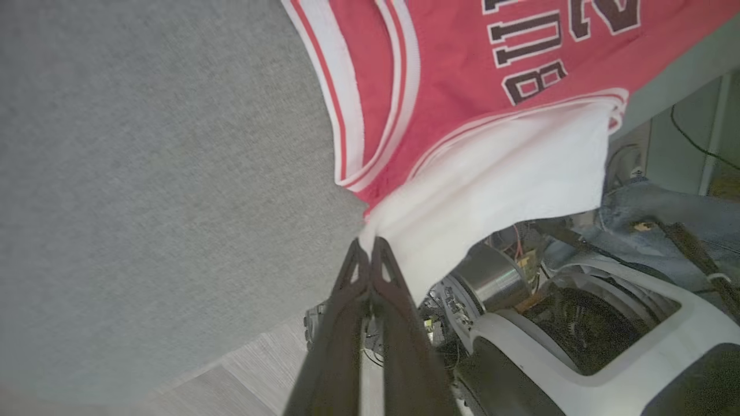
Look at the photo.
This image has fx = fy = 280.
**Question:** In this picture, how far from the camera is the spot at 309,143? Give it in cm. Just the number.
**Answer:** 18.2

**Question:** between the spot at 655,87 and the spot at 303,151 which is further from camera
**Answer:** spot at 655,87

**Question:** I need to know: is the spot at 187,86 nearer the camera than the spot at 618,222 is? Return a boolean.
**Answer:** true

**Question:** From this vantage point, how far off is the spot at 139,301? Give it in cm. Just the number.
**Answer:** 19.6

**Question:** Looking at this photo, what's the depth of the spot at 87,208? Give it in cm. Just the number.
**Answer:** 15.9

